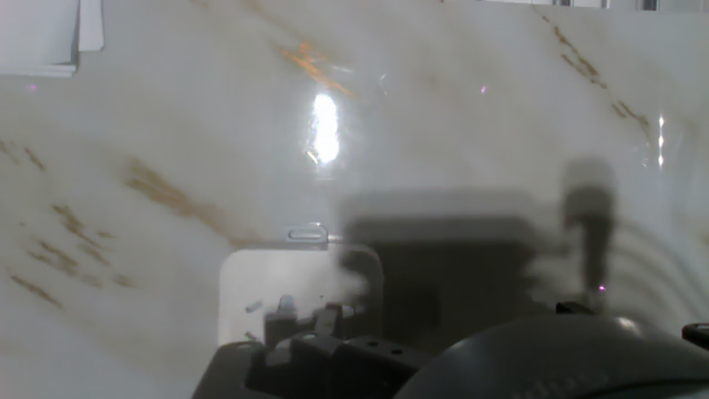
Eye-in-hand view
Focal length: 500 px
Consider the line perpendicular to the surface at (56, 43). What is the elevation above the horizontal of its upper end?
89 deg.
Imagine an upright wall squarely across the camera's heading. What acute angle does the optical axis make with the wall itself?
3 deg.
